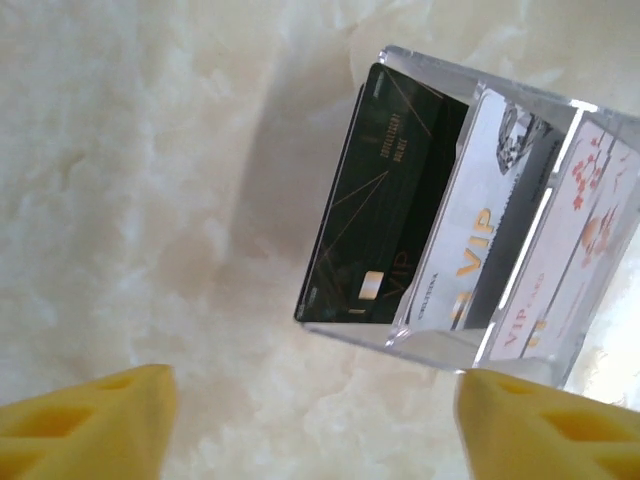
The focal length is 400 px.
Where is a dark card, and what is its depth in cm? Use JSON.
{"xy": [385, 200], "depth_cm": 14.1}
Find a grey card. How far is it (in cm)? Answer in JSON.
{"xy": [465, 255], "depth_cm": 14.6}
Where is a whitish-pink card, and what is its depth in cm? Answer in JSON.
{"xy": [579, 250], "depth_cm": 15.6}
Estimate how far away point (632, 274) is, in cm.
17.4
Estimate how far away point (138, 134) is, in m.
0.221
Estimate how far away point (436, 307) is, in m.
0.148
